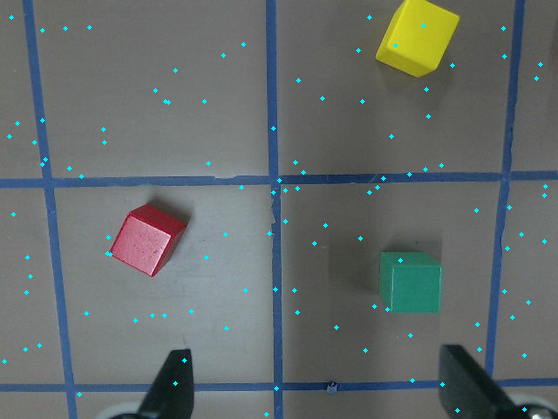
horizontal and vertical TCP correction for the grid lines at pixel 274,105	left by 0.022 m, then up by 0.136 m
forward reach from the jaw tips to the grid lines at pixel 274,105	0.268 m
